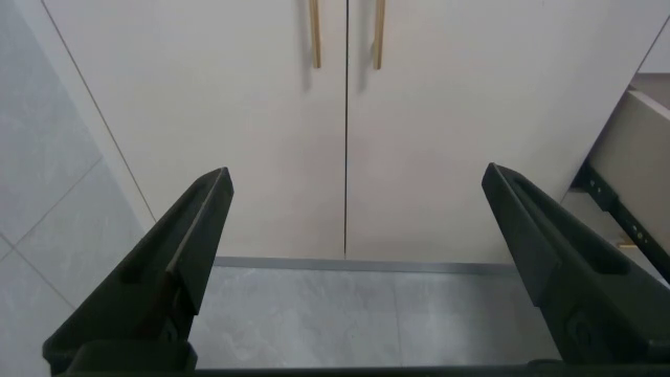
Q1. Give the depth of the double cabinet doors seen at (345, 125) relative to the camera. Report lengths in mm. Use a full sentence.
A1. The double cabinet doors seen at (345, 125) sits 541 mm from the camera.

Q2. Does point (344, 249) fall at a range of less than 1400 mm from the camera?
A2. yep

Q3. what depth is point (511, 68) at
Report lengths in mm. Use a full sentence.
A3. The range from the camera to point (511, 68) is 470 mm.

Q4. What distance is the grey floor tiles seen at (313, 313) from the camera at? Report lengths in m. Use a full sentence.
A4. Along the camera's viewing axis, the grey floor tiles seen at (313, 313) is 0.776 m out.

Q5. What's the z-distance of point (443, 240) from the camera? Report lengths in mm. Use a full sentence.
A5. From where the picture was taken, point (443, 240) is about 708 mm away.

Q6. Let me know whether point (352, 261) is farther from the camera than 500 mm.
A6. yep

